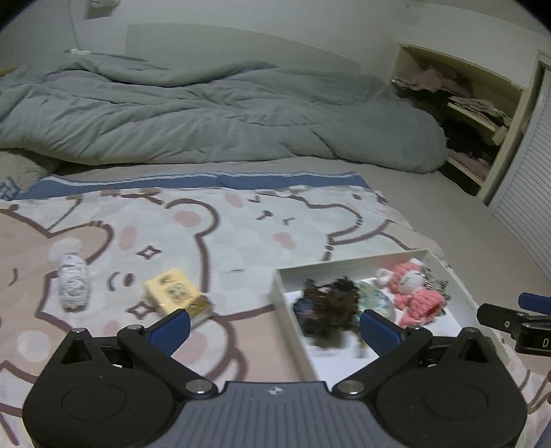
[INFO] deeper object, the yellow packet at (177, 293) vs the surface at (409, 141): the surface at (409, 141)
[INFO] which nearer the surface at (317, 197) vs the surface at (173, 200): the surface at (173, 200)
[INFO] camera range to the surface at (144, 125): 525 mm
[INFO] the surface at (467, 408) depth: 41 mm
[INFO] the surface at (211, 316)-the surface at (132, 205) closer to camera: the surface at (211, 316)
[INFO] Euclidean distance the yellow packet at (177, 293) to the surface at (132, 205): 223 mm
